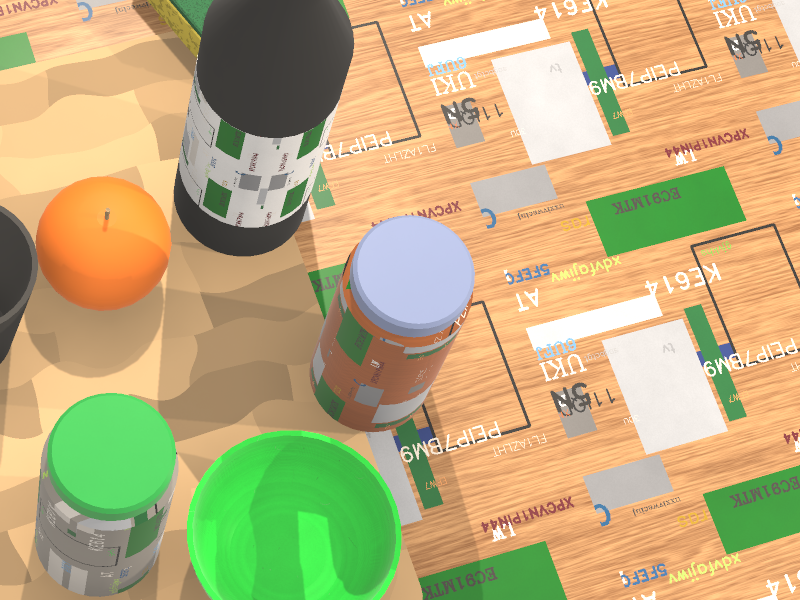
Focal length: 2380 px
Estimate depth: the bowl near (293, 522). Around 4.2 ft.
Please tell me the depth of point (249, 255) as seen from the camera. 4.4 ft, roughly.
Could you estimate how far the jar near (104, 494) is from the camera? About 3.7 ft from the camera.
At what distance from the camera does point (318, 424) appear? Close to 4.3 ft.
